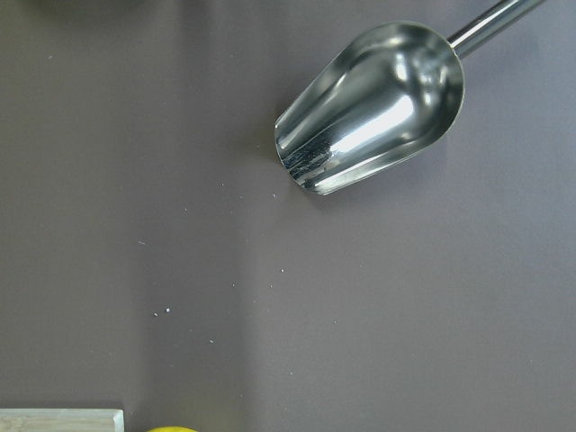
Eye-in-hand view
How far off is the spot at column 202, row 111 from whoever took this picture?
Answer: 34.5 centimetres.
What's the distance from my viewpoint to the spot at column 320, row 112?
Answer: 31.9 centimetres.
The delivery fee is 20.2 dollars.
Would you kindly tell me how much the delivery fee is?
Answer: 20.2 dollars
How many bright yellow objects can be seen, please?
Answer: One, partly in view
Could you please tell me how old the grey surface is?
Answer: I'm sorry, but I can't tell the surface's age from a photo.
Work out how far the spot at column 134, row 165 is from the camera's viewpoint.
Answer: 34.8 centimetres.
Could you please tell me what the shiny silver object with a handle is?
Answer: A metal scoop
